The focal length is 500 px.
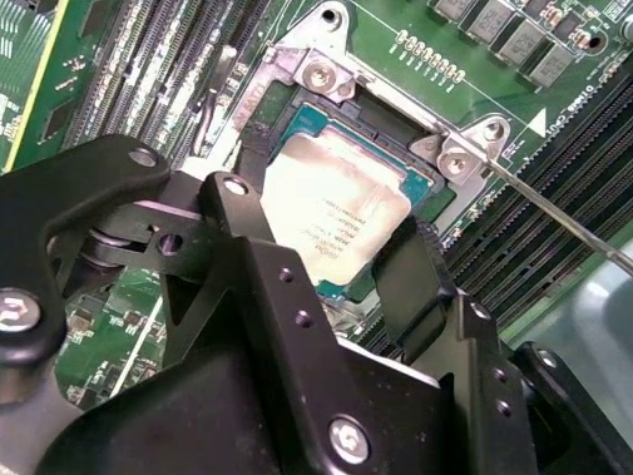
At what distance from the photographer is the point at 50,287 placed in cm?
6.5

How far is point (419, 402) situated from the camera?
8.7 centimetres

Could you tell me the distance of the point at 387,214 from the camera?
0.15 meters

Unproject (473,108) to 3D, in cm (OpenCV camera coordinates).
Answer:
(4.4, -3.6, 14.1)

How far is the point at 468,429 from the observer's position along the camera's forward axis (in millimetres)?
81

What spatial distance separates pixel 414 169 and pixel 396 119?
16mm

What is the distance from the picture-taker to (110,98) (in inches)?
5.37

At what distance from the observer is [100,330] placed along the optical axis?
7.40 inches

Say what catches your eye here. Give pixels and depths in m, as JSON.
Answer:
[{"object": "cpu", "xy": [336, 203], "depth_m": 0.148}]

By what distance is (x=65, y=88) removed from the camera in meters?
0.12

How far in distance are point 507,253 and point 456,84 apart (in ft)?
0.20

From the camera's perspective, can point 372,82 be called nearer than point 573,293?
Yes

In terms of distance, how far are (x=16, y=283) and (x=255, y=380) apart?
0.114ft

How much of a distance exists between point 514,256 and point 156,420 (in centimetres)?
13.6

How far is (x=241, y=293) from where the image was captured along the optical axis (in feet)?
0.27

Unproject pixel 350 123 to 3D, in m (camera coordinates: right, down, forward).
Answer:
(0.009, -0.032, 0.140)

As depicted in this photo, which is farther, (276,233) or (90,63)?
(276,233)

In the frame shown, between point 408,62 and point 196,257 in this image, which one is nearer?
point 196,257
